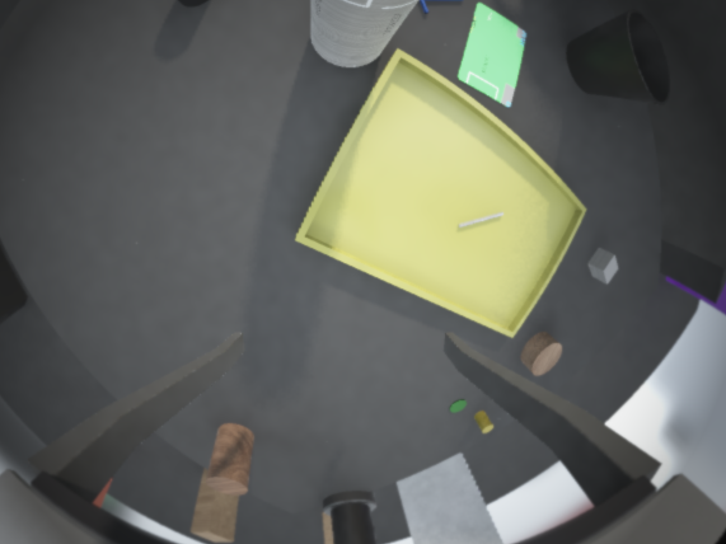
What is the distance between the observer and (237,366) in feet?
0.80

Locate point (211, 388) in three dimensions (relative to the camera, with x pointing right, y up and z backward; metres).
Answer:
(-0.153, -0.121, -0.251)

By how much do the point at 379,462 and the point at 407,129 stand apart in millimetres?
399

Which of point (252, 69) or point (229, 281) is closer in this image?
point (252, 69)

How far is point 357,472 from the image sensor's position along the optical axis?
347mm

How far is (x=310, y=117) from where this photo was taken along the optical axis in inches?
7.01

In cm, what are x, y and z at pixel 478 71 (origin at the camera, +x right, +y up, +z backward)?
(9.5, 15.9, -17.9)

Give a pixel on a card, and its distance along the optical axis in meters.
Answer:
[492, 55], 0.174 meters

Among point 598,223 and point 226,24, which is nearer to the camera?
point 226,24

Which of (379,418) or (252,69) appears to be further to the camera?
(379,418)

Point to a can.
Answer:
[365,1]

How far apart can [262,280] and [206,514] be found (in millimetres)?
1960

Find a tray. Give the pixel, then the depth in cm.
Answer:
(439,186), 20.9 cm

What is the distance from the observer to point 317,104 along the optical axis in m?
0.17

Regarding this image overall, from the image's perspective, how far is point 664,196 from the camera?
0.35 meters

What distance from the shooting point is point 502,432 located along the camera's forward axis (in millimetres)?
1960

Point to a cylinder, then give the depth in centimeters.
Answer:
[230, 459], 23.1 centimeters

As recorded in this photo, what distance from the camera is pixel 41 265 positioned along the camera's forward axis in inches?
6.58

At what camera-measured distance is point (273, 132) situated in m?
0.18

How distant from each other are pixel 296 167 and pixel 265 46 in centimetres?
9.6

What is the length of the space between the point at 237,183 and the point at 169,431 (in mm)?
324

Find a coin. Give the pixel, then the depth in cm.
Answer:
(458, 406), 31.5 cm
